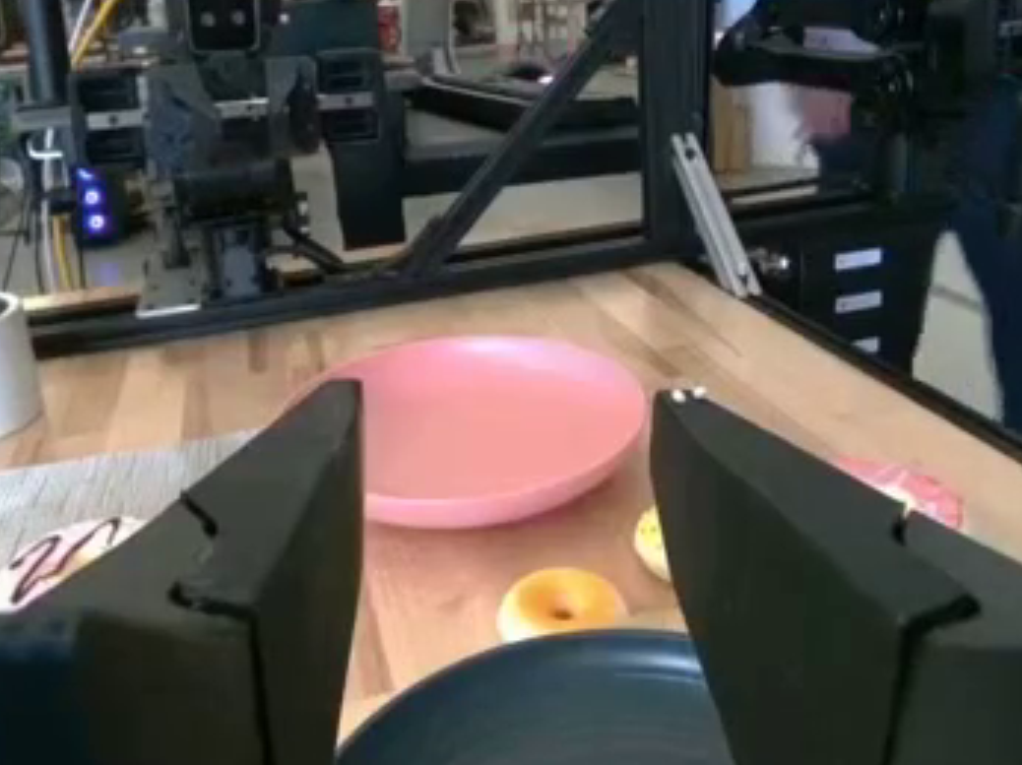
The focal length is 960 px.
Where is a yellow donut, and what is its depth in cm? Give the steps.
Pixel: (559, 601)
Opposite edges: (501, 609), (615, 592)
Apparent span = sqrt((615 - 501)^2 + (609 - 592)^2) = 115 px
True span: about 4.5 cm
Distance from the camera = focal length * true span / apparent span = 960 * 4.5 / 115 = 37.6 cm
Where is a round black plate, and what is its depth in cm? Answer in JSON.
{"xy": [565, 707], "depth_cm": 30.0}
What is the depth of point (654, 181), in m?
0.766
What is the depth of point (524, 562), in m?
0.417
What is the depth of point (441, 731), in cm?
29.4
